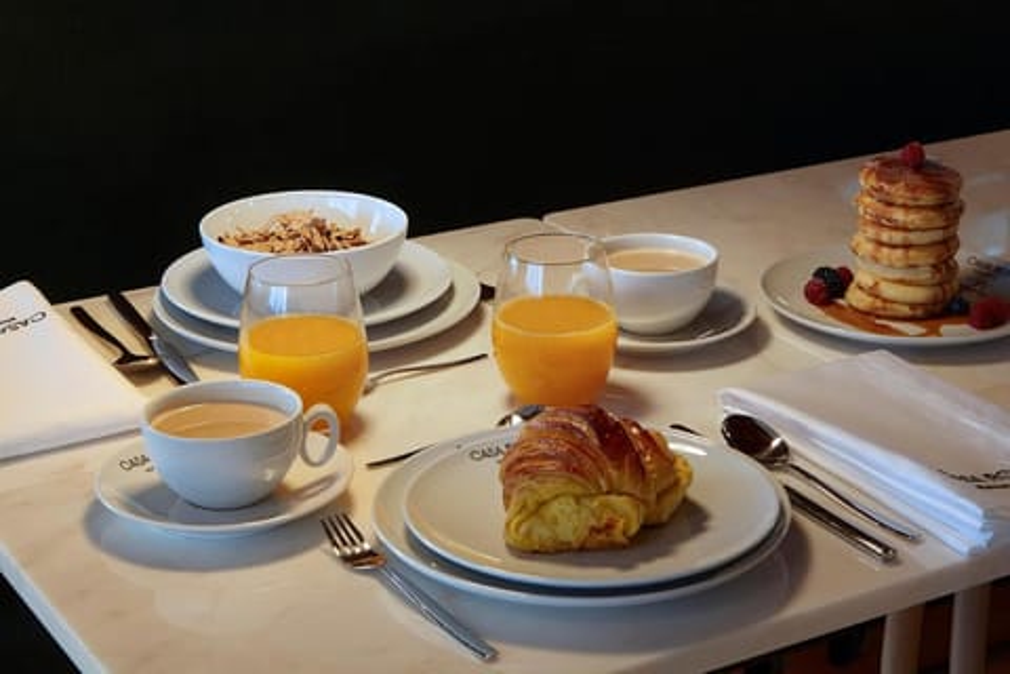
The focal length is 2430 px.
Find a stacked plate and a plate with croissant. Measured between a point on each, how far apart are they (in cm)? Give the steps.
Stacked plate: pixel (575, 580), depth: about 147.3 cm
Plate with croissant: pixel (586, 504), depth: about 151.1 cm
Gap across the image: about 4.4 cm
Depth gap = 151.1 - 147.3 = 3.8 cm
Straight-line distance = sqrt(gap across the image^2 + depth gap^2) = sqrt(4.4^2 + 3.8^2) = 5.8 cm
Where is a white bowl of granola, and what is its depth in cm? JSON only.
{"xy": [306, 232], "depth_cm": 195.1}
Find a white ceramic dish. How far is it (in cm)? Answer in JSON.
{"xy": [537, 590], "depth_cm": 148.1}
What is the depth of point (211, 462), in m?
1.56
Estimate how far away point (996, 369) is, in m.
1.84
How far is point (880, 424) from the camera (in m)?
1.70
